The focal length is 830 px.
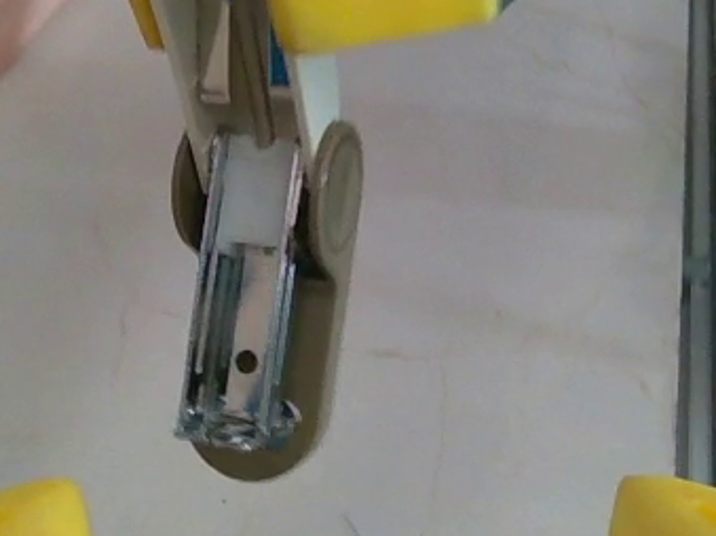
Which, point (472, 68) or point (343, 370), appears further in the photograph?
point (472, 68)

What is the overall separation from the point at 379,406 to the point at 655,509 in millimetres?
248

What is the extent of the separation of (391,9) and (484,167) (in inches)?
12.54

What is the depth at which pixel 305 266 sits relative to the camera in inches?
5.69

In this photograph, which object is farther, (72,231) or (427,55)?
(427,55)

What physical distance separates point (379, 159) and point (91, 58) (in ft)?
0.577

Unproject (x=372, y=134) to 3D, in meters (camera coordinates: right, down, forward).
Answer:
(0.008, -0.071, 0.436)

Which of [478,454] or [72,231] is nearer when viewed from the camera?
[478,454]

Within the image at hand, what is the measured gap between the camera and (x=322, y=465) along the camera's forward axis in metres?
0.311

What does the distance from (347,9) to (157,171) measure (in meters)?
0.307

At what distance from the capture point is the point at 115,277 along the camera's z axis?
1.176 feet

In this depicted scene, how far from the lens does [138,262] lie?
14.36 inches

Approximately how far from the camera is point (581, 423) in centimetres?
33.4

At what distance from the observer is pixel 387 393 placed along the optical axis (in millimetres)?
334

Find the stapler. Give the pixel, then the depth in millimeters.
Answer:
[258, 319], 142 millimeters

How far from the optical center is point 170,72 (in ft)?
1.488

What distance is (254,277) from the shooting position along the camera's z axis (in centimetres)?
14.2

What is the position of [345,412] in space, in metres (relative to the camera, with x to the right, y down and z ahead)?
(-0.005, 0.056, 0.326)
